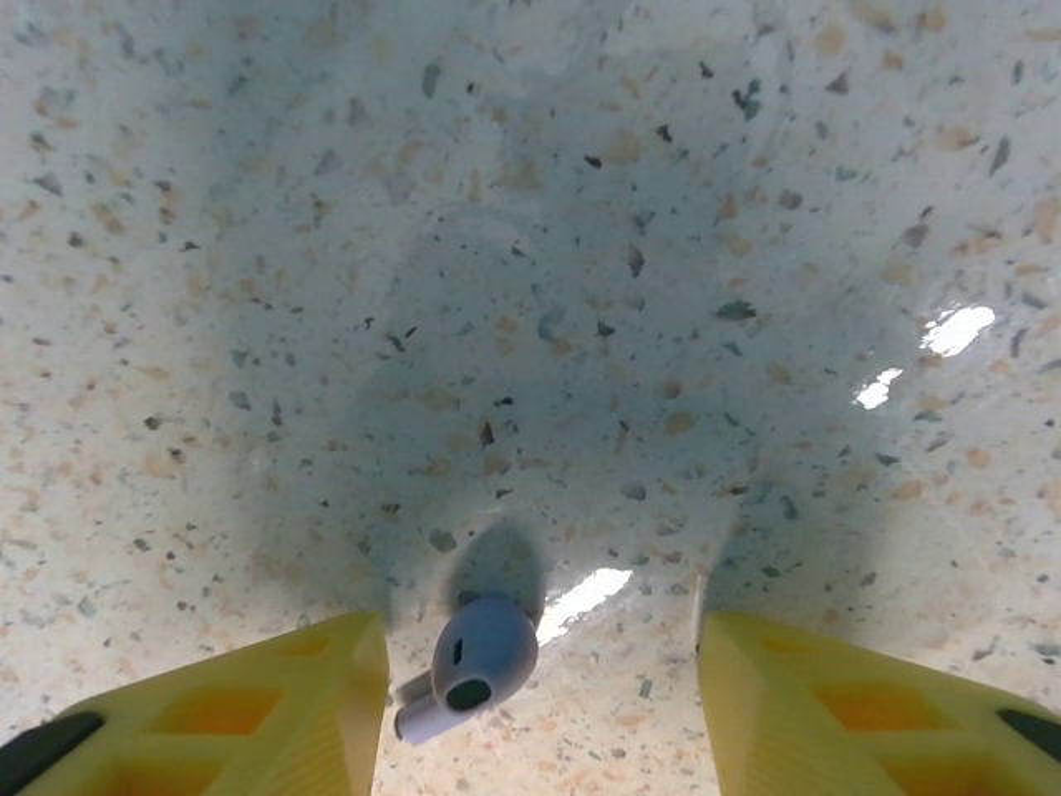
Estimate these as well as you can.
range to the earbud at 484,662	3 inches
